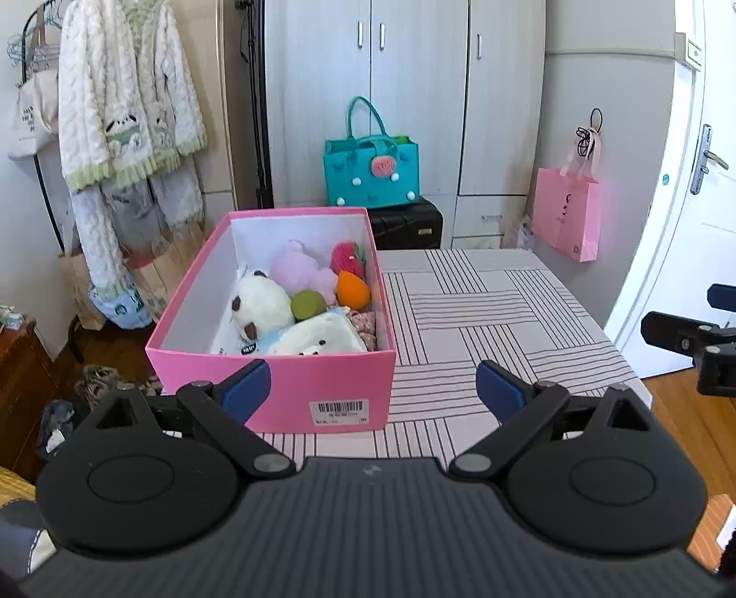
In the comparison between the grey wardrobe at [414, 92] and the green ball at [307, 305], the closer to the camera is the green ball.
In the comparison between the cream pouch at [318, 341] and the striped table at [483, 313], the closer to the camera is the cream pouch.
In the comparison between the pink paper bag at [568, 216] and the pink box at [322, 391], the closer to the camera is the pink box.
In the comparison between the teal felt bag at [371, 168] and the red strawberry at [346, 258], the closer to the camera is the red strawberry.
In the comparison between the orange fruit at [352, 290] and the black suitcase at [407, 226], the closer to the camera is the orange fruit.
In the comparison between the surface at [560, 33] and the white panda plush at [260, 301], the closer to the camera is the white panda plush at [260, 301].
